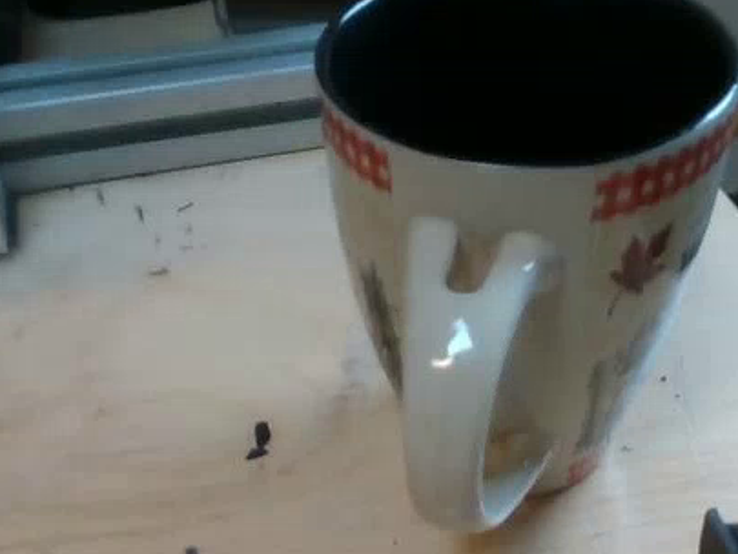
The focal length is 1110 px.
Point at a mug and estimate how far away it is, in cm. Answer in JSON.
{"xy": [529, 221], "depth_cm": 19.2}
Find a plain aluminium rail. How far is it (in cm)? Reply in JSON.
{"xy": [146, 102], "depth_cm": 35.2}
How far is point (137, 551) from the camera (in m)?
0.26
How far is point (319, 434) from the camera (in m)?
0.28
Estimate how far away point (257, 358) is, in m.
0.30
